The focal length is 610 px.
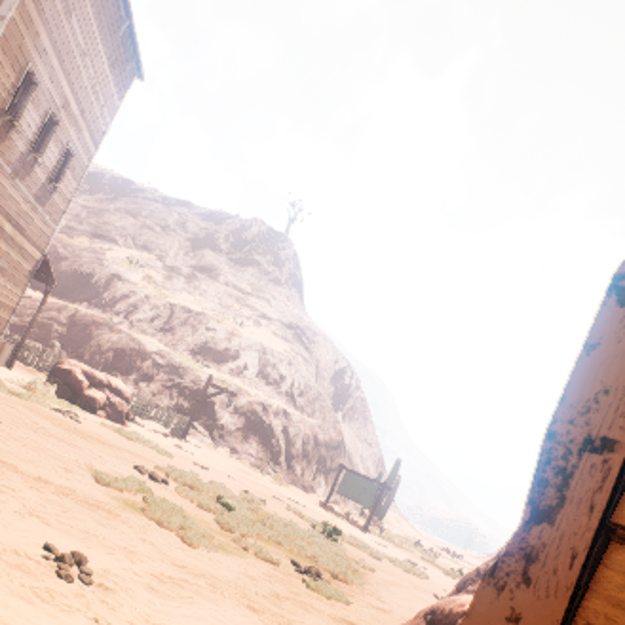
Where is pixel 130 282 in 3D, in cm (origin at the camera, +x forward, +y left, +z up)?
(3804, 1176, 186)

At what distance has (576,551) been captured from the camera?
1.03m

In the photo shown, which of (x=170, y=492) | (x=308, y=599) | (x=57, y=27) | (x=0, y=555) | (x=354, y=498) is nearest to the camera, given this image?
(x=0, y=555)

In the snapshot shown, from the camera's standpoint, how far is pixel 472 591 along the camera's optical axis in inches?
216

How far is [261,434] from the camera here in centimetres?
2973

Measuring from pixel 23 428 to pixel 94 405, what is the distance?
825 cm

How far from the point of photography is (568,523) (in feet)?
3.50

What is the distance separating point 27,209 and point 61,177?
1.94m

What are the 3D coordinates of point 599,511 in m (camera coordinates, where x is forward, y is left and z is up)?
(1.04, -0.47, -0.34)

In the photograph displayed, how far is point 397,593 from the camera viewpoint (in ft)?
39.3

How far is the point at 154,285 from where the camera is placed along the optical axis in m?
40.2

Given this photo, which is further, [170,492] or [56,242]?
[56,242]

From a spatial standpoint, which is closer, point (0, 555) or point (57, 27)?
point (0, 555)

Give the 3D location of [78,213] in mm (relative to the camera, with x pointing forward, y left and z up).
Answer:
(50891, 20041, 8274)

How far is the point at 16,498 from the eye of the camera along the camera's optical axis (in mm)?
5587

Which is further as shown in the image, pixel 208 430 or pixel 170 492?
pixel 208 430

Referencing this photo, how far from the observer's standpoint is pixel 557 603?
101 cm

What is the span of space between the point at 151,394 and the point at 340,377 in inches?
1139

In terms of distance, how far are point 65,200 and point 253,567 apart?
611 inches

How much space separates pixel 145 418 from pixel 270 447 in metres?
7.02

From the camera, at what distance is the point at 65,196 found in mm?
19510

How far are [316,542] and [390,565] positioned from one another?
418cm

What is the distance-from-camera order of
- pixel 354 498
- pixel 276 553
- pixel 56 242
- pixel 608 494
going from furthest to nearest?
1. pixel 56 242
2. pixel 354 498
3. pixel 276 553
4. pixel 608 494
